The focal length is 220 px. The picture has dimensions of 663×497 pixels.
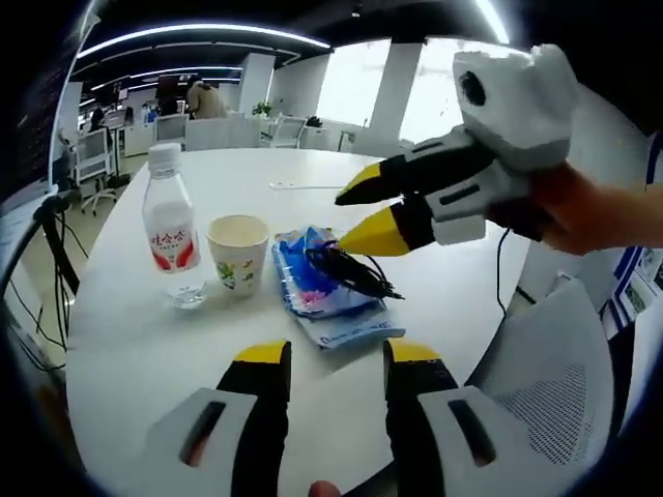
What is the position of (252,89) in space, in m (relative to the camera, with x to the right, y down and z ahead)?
(-2.268, -4.163, 4.355)

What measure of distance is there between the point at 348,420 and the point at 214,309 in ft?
0.609

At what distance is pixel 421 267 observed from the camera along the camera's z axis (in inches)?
15.23

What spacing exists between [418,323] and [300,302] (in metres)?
0.158

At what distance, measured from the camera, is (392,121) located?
2733mm

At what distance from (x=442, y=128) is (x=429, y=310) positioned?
288.3cm

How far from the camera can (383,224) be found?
0.127 meters

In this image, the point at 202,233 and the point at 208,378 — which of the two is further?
the point at 202,233

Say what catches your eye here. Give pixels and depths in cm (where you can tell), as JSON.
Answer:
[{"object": "thin white strip", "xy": [304, 185], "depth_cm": 61.4}, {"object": "paper cup", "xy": [238, 252], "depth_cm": 20.0}, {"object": "round white table", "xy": [136, 343]}, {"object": "flat blue plastic packet", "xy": [329, 298], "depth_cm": 23.1}, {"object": "coiled black cable", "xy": [349, 271]}, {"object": "clear plastic water bottle", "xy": [173, 236]}]

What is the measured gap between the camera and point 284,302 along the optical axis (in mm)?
254

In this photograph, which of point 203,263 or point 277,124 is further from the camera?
point 277,124

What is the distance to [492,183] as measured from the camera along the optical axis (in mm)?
98

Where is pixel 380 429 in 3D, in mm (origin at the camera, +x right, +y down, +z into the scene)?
(39, 167, 146)

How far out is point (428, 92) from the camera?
7.470ft

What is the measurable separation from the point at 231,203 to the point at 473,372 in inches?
21.10

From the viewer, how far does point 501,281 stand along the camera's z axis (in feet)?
1.361

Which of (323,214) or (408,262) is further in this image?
(323,214)

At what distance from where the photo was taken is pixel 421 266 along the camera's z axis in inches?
15.31
